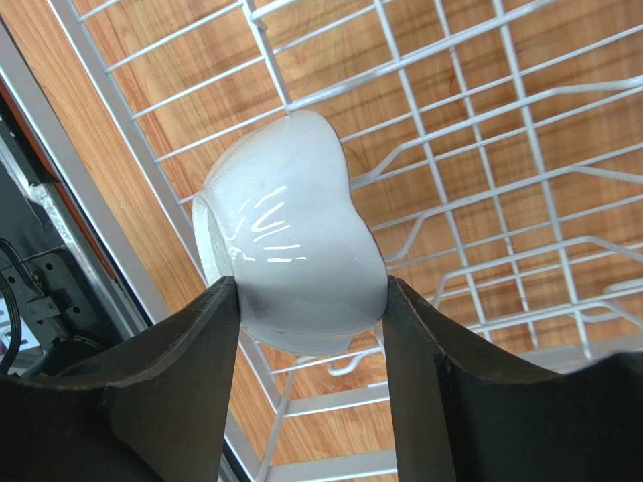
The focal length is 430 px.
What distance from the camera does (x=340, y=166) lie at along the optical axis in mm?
134

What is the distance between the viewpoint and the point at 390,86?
9.94 inches

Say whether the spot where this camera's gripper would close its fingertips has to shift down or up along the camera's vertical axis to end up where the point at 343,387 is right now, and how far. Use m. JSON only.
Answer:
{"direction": "down", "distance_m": 0.099}

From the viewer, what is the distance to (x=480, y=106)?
25.1 centimetres

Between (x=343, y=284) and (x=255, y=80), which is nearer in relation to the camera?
(x=343, y=284)

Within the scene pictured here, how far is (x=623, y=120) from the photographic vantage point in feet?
0.802

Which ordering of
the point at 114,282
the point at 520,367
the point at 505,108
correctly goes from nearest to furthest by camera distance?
the point at 520,367, the point at 505,108, the point at 114,282

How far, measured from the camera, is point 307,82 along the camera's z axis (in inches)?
10.17

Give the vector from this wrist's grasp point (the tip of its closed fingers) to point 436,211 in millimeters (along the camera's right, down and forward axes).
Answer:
(77, -35, 124)

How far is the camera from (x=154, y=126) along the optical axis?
0.282 m

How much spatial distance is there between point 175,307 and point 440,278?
202mm

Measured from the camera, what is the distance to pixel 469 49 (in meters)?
0.241

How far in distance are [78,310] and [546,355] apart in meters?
0.341

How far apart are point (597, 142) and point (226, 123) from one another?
22.2 centimetres

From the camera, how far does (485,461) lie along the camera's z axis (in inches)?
2.44

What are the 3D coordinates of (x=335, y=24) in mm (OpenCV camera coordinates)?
(8, -123, 244)

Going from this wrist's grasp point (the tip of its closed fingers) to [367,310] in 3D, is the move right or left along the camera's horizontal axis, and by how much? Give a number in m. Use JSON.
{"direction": "right", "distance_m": 0.020}

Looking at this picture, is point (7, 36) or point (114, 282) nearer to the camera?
point (7, 36)

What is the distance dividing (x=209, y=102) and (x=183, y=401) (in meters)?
0.222

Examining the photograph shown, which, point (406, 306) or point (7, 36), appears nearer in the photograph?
point (406, 306)

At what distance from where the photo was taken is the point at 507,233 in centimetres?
26.0

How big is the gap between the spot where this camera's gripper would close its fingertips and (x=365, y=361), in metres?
0.188

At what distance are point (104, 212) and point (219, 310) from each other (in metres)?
0.240

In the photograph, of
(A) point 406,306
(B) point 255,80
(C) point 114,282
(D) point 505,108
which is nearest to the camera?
(A) point 406,306

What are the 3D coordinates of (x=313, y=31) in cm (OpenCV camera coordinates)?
(-0.5, -12.1, 24.7)

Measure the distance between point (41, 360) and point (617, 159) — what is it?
41.4 centimetres

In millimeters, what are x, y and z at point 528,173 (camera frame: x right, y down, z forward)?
(125, -41, 263)
